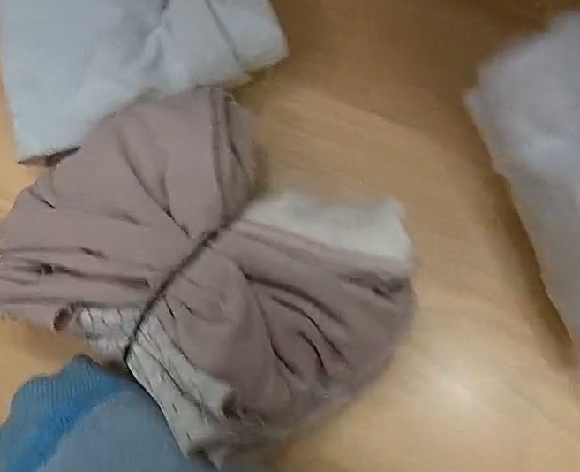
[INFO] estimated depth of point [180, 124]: 0.123 metres
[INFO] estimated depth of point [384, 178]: 0.150 metres
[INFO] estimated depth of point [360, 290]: 0.116 metres
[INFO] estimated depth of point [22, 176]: 0.152 metres
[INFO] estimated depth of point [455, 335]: 0.144 metres
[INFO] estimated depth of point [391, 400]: 0.142 metres
